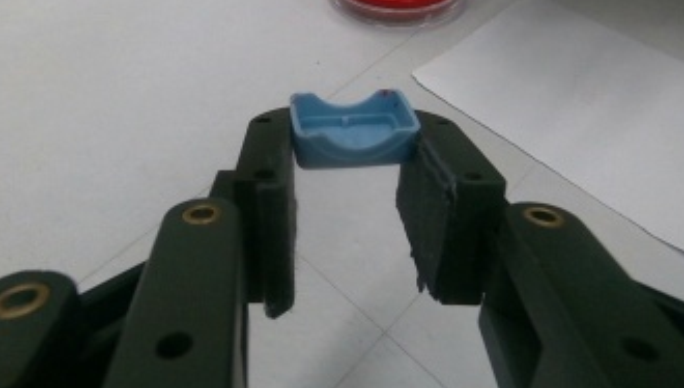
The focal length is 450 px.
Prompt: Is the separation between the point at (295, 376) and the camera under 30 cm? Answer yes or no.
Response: yes

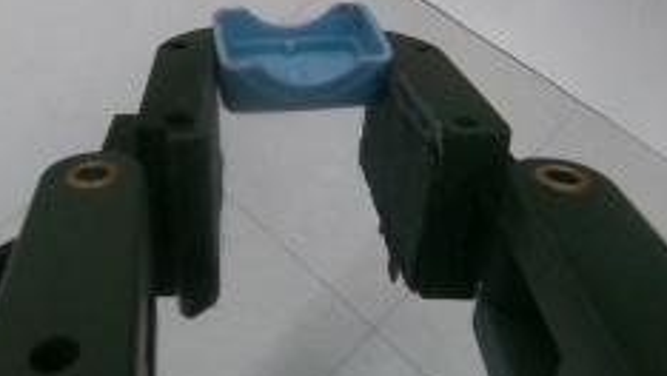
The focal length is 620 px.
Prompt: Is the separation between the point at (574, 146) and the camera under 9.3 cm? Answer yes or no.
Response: no

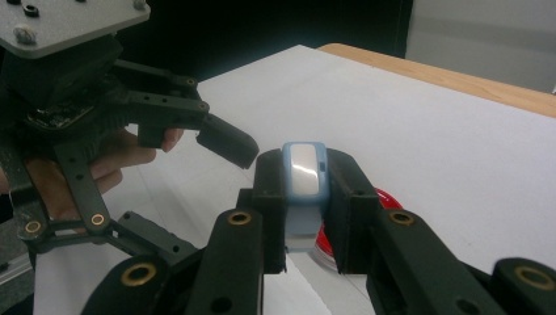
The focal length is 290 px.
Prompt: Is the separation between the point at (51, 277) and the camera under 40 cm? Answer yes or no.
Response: yes

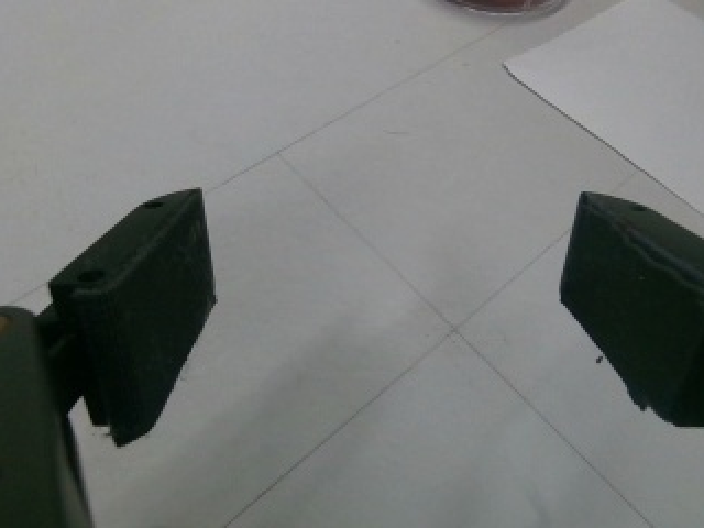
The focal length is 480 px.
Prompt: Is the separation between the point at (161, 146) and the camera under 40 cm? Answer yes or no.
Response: yes

